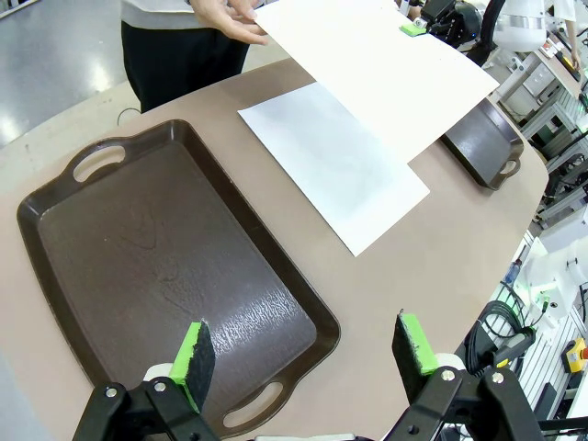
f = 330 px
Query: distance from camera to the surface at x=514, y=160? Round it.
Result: Roughly 26in.
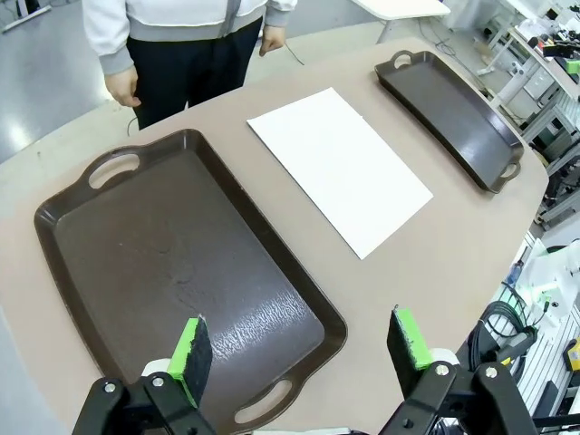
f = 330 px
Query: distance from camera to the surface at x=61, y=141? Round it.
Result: Roughly 55in.
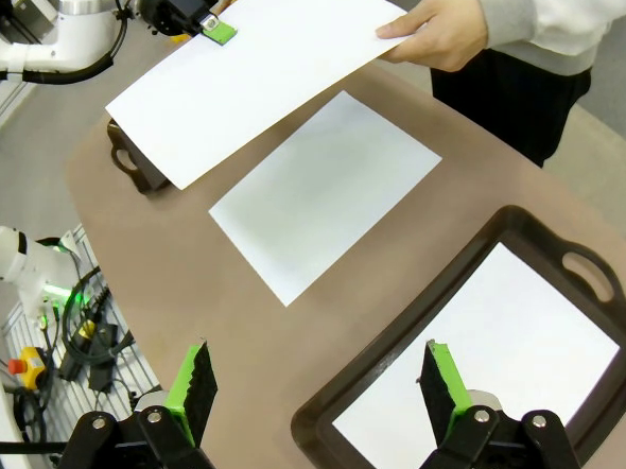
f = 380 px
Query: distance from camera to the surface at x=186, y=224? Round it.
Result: Roughly 23in.
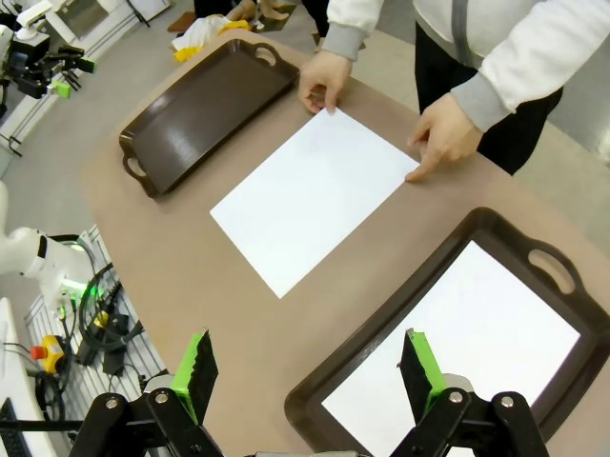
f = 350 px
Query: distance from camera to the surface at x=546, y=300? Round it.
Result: Roughly 15in.
